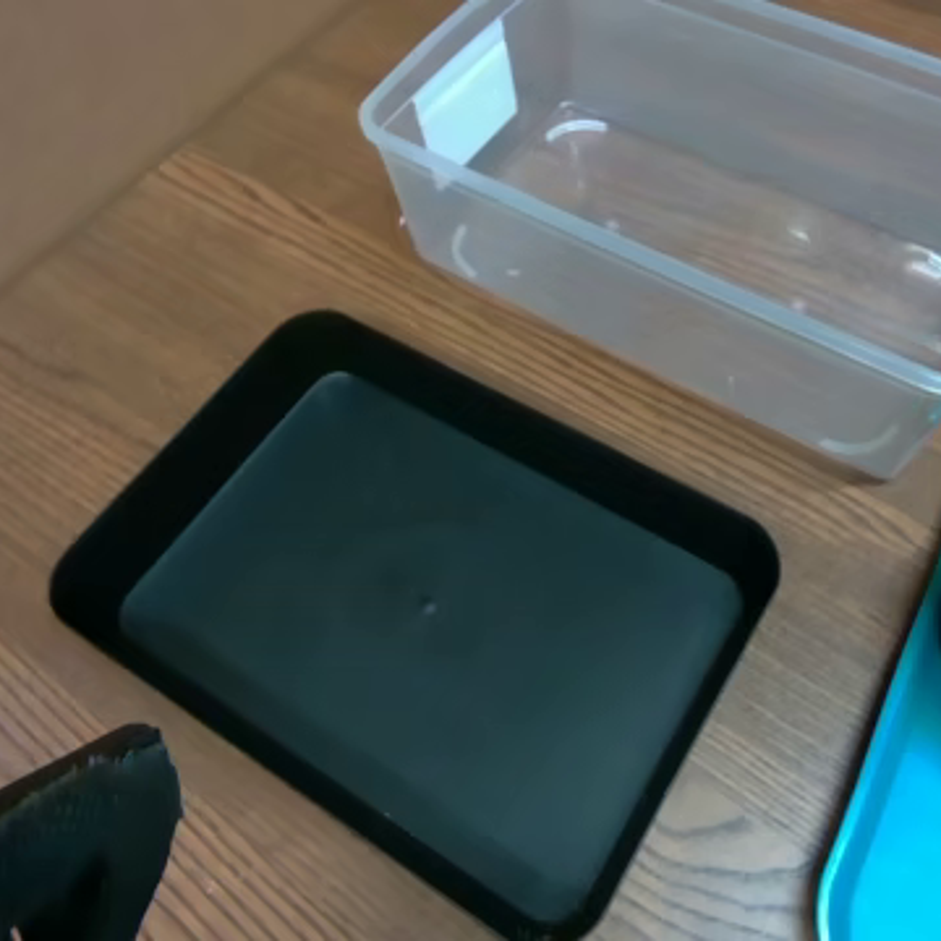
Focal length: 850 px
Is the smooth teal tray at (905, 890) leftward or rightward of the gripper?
Right for the smooth teal tray at (905, 890).
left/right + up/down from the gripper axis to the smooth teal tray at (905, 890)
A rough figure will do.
It's 13cm right and 22cm down.
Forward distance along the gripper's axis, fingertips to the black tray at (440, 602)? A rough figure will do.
Approx. 25cm.
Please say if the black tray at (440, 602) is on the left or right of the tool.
From what I can see, left.
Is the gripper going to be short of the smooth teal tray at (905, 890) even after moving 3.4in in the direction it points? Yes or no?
yes
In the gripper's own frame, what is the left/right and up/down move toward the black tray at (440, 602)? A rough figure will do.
It's 6cm left and 15cm down in the gripper's frame.
